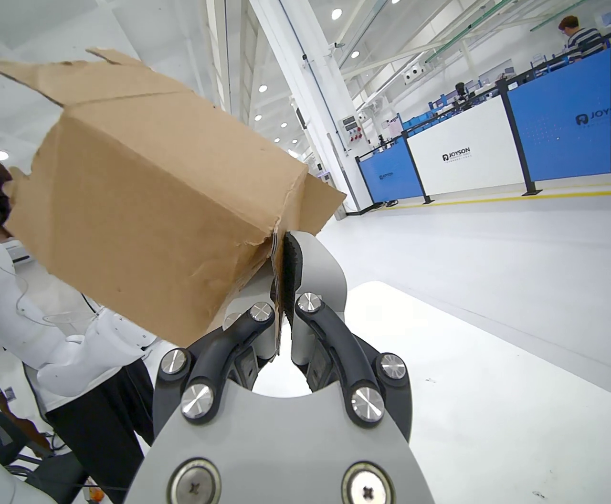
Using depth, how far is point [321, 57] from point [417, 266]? 154.1 inches
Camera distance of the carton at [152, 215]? 3.6 inches
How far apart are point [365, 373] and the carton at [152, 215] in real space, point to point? 3.7 inches
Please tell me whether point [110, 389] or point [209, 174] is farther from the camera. point [110, 389]
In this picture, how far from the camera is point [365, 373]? 2.5 inches
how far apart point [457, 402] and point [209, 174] 16.1 inches
